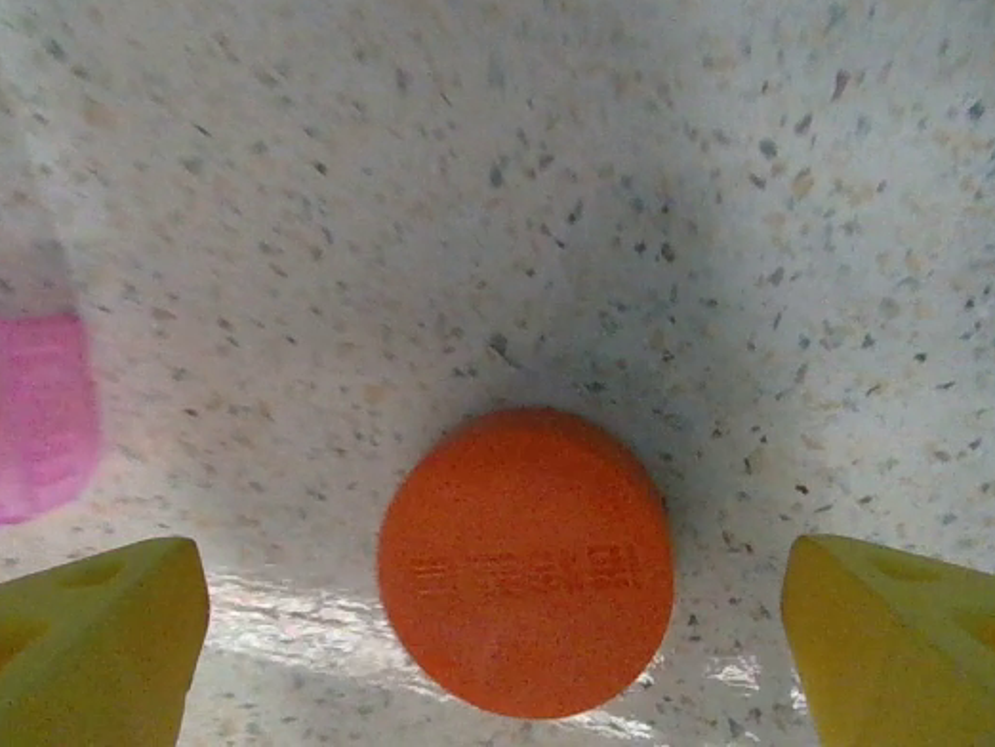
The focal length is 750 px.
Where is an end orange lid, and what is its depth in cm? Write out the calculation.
Pixel: (527, 555)
Opposite edges: (378, 564), (671, 564)
Size in pixels = 671 − 378 = 293 px
Real size ≈ 4.9 cm
Distance from the camera = focal length × real size ÷ size in pixels = 750 × 4.9 ÷ 293 = 12.5 cm
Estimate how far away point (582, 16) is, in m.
0.133
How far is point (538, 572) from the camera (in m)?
0.121
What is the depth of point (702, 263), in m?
0.132
